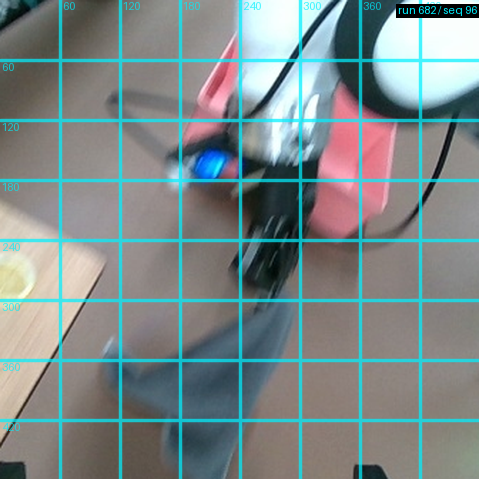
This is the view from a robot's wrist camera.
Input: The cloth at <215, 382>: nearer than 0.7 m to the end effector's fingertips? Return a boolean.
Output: True
